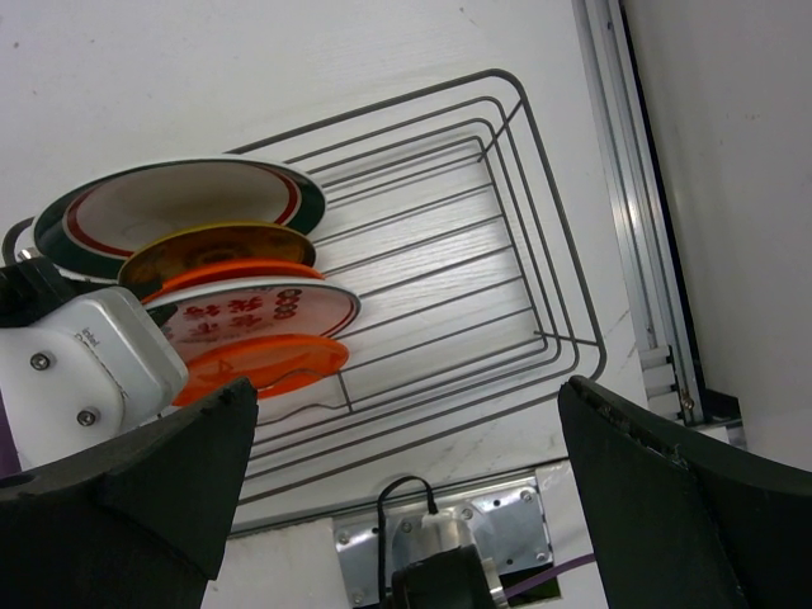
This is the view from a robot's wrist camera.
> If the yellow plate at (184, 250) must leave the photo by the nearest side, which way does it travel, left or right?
left
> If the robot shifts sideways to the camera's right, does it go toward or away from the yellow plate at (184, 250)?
away from
